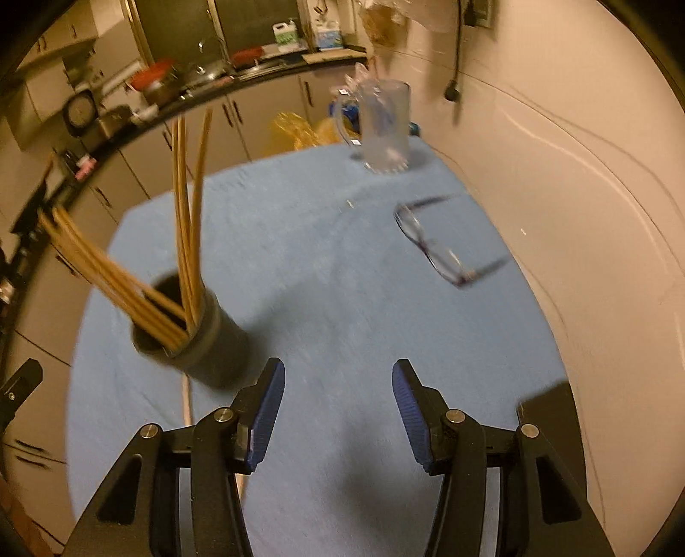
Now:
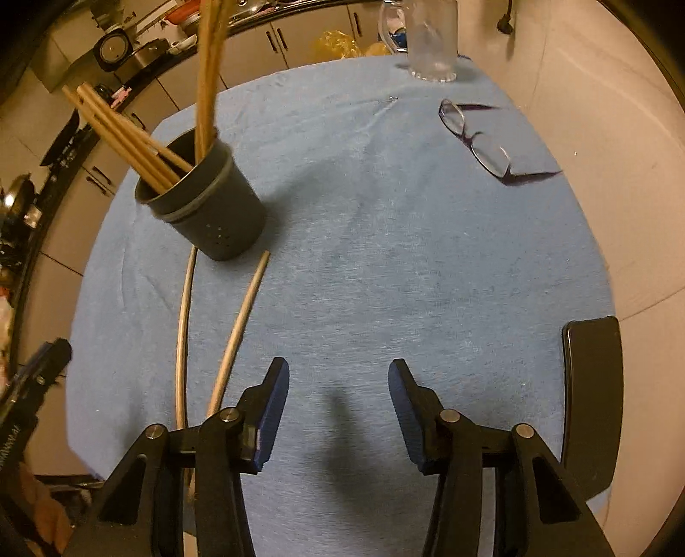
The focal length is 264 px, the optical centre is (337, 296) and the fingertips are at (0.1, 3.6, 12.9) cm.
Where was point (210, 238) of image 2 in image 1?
[206, 373]
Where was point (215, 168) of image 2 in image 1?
[208, 317]
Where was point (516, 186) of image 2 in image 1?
[470, 286]
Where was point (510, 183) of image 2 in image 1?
[464, 285]
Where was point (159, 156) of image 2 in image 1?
[146, 298]
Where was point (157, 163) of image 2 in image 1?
[150, 309]
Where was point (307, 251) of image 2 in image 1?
[292, 379]
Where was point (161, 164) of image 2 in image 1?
[154, 310]
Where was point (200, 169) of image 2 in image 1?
[197, 329]
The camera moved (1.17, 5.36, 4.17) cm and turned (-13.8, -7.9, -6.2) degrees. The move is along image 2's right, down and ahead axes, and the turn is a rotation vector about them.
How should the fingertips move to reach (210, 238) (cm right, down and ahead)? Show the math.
Same point in image 1: (206, 373)
Lens distortion: too large to triangulate
Depth ≈ 19.4 cm
Right of the camera ≈ -10.4 cm
Down from the camera ≈ -4.7 cm
Offset = (right, down, depth) - fingertips = (-10.4, -4.7, 19.4) - (0.1, 3.6, 12.9) = (-10.5, -8.3, 6.5) cm
If I closed now, would that point be between the fingertips? no
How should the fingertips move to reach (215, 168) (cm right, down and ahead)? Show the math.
Same point in image 1: (208, 317)
Lens distortion: too large to triangulate
Depth ≈ 15.0 cm
Right of the camera ≈ -8.3 cm
Down from the camera ≈ -8.7 cm
Offset = (right, down, depth) - fingertips = (-8.3, -8.7, 15.0) - (0.1, 3.6, 12.9) = (-8.4, -12.3, 2.1) cm
If I closed now, would that point be between the fingertips? no
